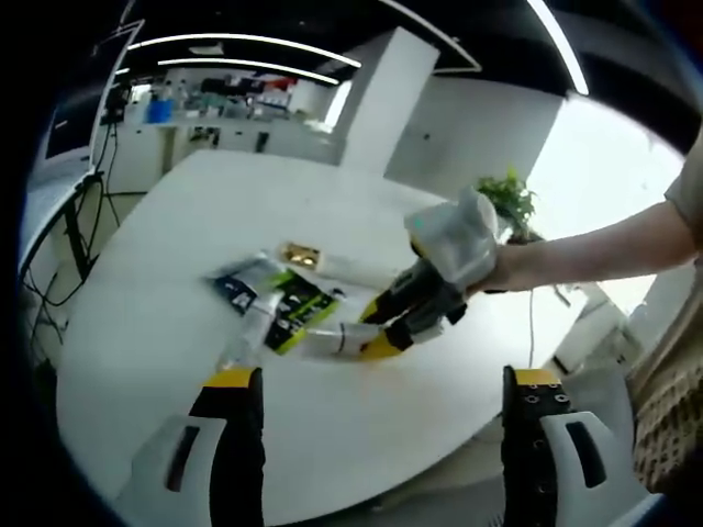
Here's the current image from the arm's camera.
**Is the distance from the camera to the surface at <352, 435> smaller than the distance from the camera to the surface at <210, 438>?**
no

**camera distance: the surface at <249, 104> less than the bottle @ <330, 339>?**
no

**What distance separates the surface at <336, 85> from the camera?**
about 417.6 centimetres

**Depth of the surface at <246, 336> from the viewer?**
about 18.9 centimetres

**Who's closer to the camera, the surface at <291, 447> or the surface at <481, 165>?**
the surface at <291, 447>

